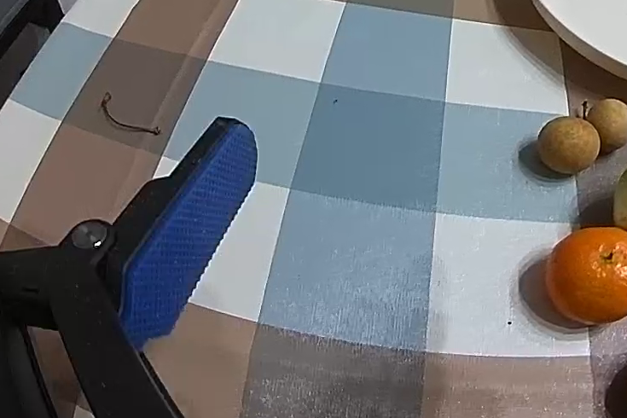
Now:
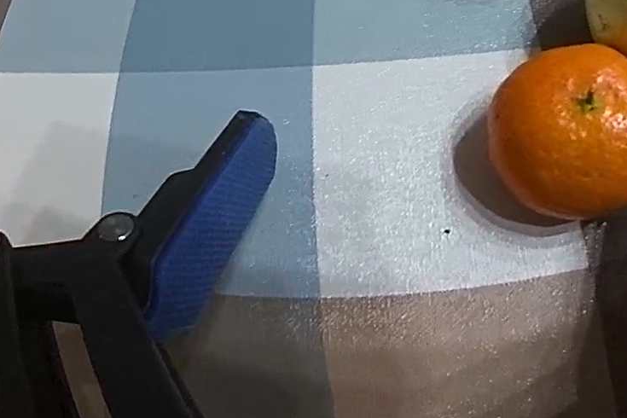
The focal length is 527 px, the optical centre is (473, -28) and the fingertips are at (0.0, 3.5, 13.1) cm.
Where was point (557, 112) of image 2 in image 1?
[592, 262]
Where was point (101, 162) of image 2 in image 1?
[271, 248]
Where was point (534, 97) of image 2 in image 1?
[578, 252]
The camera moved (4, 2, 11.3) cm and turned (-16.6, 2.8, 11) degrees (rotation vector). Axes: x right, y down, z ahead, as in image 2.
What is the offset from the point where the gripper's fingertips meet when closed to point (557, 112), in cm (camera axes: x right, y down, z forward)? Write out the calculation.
Same point in image 1: (592, 262)
Lens distortion: too large to triangulate
Depth by eye ≈ 13.4 cm
Right of the camera ≈ 2.2 cm
Down from the camera ≈ 3.7 cm
Offset = (right, down, depth) - fingertips = (2.2, 3.7, 13.4) - (0.0, 3.5, 13.1) = (2.2, 0.2, 0.3) cm
Between the fingers? maybe
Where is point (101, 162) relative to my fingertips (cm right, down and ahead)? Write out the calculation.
Same point in image 1: (271, 248)
Lens distortion: too large to triangulate
Depth by eye ≈ 14.7 cm
Right of the camera ≈ -13.6 cm
Down from the camera ≈ 6.9 cm
Offset = (right, down, depth) - fingertips = (-13.6, 6.9, 14.7) - (0.0, 3.5, 13.1) = (-13.6, 3.4, 1.6) cm
Between the fingers? no
